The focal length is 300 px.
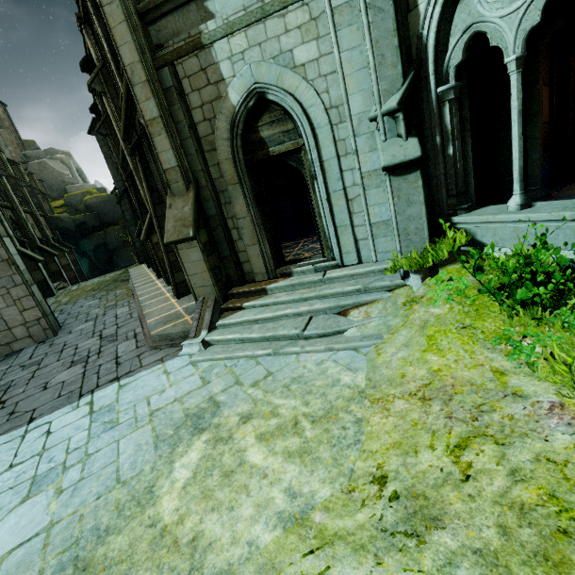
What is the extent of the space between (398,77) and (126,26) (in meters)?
5.25

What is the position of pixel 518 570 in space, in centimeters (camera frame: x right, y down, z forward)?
(128, 157, 167)

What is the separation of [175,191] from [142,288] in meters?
7.42

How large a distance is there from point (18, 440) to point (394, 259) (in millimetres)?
7363

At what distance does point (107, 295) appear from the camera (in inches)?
600

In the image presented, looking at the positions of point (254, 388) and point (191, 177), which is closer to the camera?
point (254, 388)

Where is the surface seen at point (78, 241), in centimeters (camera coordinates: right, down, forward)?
(-2852, -626, 4146)

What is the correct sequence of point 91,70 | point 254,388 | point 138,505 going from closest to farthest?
point 138,505 → point 254,388 → point 91,70

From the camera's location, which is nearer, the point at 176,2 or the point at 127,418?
the point at 127,418

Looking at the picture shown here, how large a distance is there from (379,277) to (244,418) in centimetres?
378

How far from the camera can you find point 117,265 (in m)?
41.7

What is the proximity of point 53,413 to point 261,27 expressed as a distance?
8153 mm

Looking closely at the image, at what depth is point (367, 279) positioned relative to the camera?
625 cm

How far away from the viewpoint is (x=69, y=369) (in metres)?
7.52

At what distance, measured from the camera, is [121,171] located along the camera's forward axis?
15.1 metres

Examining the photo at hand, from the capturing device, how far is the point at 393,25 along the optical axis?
4.75 m

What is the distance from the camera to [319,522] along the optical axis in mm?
2581

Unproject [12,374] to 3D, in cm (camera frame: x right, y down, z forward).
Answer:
(-740, 235, 821)

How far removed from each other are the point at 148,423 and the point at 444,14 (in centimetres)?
783

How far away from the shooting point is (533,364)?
119 inches

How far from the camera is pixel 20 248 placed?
1922 centimetres

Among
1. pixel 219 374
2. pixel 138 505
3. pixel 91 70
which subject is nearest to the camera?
pixel 138 505

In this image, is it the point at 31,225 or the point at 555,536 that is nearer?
the point at 555,536
